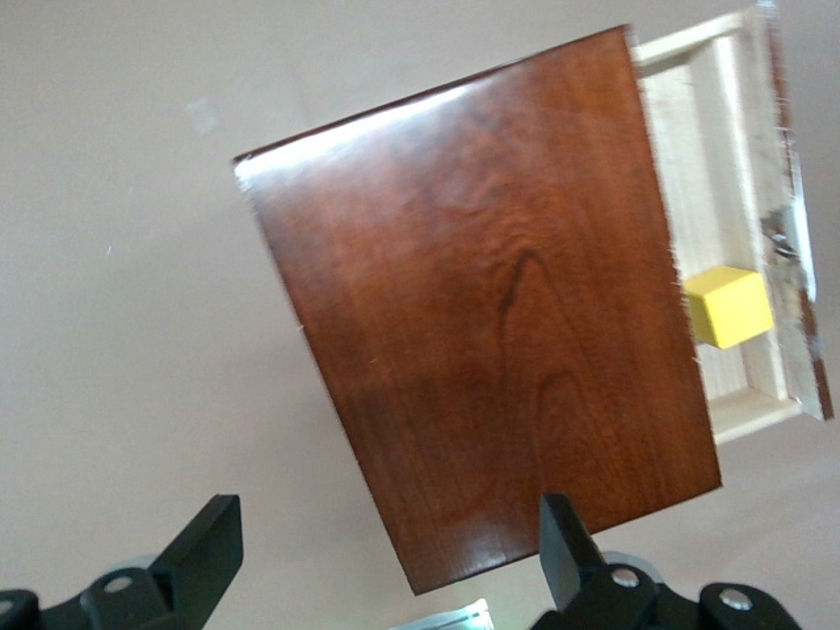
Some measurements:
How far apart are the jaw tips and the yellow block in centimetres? 36.1 cm.
